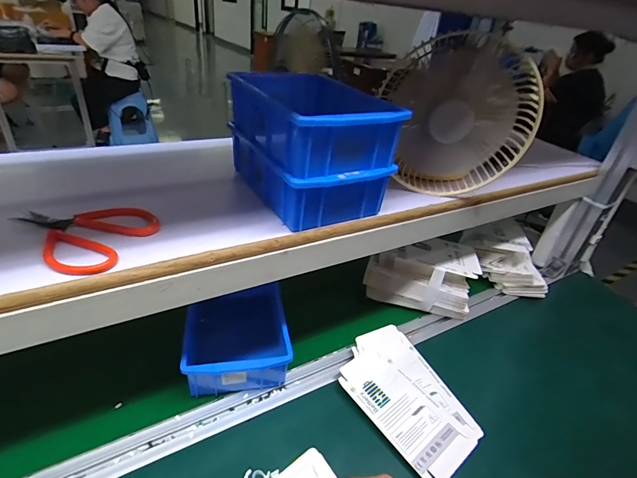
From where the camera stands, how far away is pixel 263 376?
48.1 centimetres

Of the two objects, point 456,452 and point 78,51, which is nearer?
point 456,452

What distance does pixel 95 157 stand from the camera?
45.9 cm

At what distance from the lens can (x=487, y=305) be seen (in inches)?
26.64

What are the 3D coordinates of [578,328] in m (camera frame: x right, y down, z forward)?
(0.450, 0.154, 0.632)

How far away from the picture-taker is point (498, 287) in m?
0.708

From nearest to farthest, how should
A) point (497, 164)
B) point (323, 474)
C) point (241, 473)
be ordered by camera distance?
point (323, 474) < point (241, 473) < point (497, 164)

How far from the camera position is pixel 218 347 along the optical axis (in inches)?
22.46

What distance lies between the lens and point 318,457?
1.033ft

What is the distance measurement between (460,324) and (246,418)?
0.382m

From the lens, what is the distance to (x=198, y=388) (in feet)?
1.486

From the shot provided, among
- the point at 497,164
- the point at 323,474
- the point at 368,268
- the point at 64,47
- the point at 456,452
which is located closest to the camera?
the point at 323,474

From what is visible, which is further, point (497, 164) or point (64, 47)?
point (64, 47)

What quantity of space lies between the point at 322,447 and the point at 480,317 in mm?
369

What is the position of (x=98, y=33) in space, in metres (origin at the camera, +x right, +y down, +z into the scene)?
(-1.323, -1.237, 2.192)

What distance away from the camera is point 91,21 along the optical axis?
85.01 inches

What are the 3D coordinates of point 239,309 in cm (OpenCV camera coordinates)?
(-12.5, 11.2, 57.8)

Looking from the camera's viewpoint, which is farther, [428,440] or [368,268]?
[368,268]

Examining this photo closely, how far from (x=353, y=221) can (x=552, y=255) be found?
0.617 meters

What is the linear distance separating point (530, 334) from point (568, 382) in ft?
0.285

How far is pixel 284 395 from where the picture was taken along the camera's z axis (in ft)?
1.568

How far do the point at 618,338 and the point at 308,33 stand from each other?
101.2 cm

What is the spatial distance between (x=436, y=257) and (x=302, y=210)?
33.9cm
